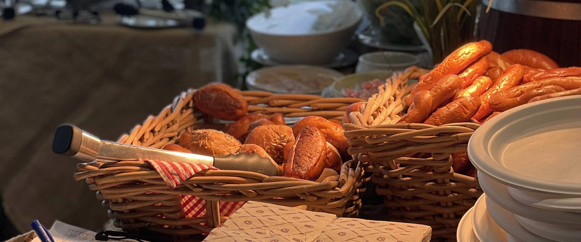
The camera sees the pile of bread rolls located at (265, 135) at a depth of 1155 millimeters.
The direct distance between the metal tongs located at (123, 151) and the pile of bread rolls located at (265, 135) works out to 231 millimeters.
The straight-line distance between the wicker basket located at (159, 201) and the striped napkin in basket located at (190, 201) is 51 millimeters.
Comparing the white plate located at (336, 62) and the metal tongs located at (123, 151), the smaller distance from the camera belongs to the metal tongs.
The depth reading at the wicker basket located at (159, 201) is 1014 millimeters.
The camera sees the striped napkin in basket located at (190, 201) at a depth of 1048 millimeters.
